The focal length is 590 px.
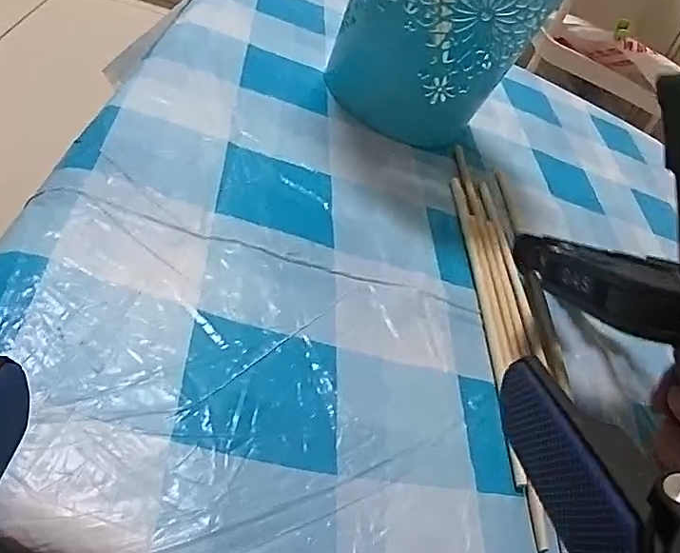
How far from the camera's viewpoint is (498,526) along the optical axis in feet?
0.67

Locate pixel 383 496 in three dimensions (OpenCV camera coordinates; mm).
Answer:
(17, 77, 194)

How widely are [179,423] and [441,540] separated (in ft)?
0.33

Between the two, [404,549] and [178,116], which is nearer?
[404,549]

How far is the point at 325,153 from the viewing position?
1.035ft

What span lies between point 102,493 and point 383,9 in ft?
0.93

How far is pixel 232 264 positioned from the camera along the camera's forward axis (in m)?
0.23

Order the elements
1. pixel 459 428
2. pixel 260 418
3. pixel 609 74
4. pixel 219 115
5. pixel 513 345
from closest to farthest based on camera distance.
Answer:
pixel 260 418, pixel 459 428, pixel 513 345, pixel 219 115, pixel 609 74

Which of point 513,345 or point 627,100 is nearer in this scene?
point 513,345

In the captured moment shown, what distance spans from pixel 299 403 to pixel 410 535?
6.2 centimetres

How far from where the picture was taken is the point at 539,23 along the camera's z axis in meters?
0.31

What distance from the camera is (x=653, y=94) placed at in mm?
1047

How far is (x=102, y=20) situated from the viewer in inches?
43.24

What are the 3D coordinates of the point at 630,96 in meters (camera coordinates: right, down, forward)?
(0.612, -0.345, 1.065)

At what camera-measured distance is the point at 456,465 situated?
0.21 meters

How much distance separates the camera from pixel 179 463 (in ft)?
0.56

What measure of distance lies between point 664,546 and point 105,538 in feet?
0.46

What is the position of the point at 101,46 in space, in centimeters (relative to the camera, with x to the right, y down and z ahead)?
(-47.3, -45.6, 103.5)

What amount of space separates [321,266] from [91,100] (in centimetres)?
85.0

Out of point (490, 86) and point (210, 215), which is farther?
point (490, 86)

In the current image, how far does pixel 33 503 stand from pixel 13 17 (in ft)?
3.89

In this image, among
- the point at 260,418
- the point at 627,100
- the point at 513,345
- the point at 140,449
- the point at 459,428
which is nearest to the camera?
the point at 140,449

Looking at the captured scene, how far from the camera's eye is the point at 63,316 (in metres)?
0.18
